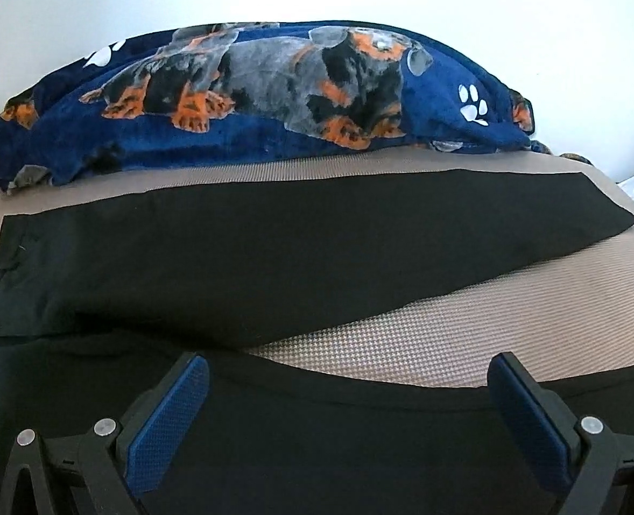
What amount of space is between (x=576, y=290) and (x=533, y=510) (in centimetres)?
20.4

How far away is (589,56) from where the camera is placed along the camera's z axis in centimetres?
39.0

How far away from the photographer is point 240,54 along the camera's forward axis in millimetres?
337

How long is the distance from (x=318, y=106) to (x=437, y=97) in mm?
146

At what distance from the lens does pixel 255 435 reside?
159 mm

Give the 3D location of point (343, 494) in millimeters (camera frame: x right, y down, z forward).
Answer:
(10, 118, 134)

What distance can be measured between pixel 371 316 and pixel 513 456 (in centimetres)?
13.3

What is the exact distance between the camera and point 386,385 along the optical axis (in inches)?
7.15

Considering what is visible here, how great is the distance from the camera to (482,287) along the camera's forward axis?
24.2 cm

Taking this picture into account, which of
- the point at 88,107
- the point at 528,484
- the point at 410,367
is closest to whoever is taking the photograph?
the point at 528,484

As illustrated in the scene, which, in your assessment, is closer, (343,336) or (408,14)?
(343,336)

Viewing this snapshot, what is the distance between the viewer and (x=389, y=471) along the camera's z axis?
0.14m

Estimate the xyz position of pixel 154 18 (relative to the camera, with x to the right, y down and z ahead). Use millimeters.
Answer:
(-272, -379, 382)

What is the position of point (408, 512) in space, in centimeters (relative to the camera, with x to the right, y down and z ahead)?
(4.2, 12.7, 12.5)

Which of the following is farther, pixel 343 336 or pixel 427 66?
pixel 427 66

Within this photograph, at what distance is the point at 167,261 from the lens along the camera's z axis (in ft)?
0.76

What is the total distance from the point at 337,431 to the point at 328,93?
0.33 m

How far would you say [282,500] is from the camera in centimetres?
13.1

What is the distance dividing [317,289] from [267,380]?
0.252ft

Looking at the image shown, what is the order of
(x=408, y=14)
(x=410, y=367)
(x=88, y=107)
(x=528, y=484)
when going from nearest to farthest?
1. (x=528, y=484)
2. (x=410, y=367)
3. (x=88, y=107)
4. (x=408, y=14)

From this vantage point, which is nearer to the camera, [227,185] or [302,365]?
[302,365]

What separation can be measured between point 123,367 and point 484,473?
0.22 metres

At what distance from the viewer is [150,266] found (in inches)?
8.85
